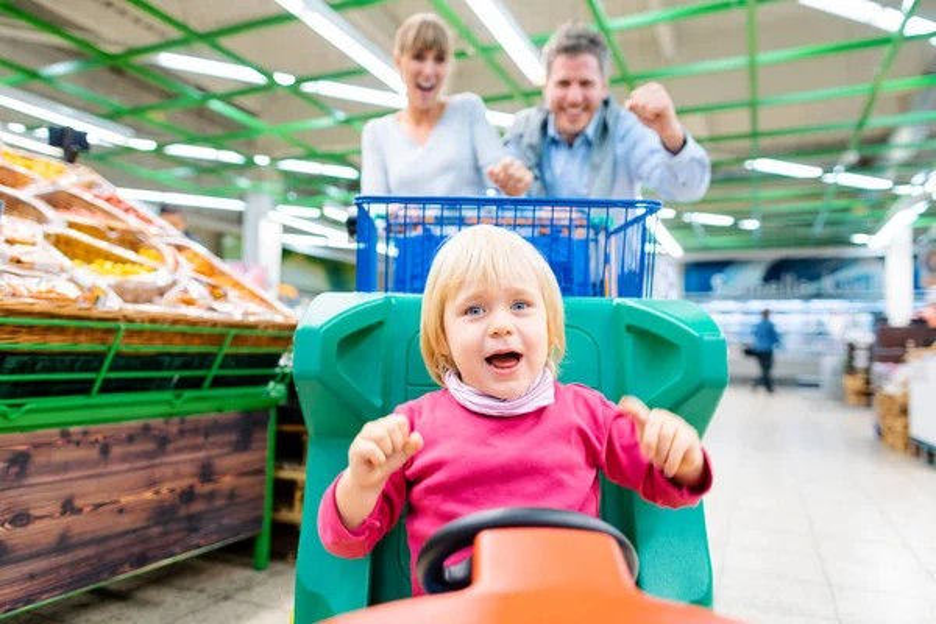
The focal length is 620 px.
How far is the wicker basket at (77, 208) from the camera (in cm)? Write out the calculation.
Endpoints: (38, 193), (130, 226)
Real size: about 38.9 cm
Size in pixels = sqrt((130 - 38)^2 + (226 - 193)^2) = 98 px
Depth = focal length * real size / size in pixels = 620 * 38.9 / 98 = 246.1 cm
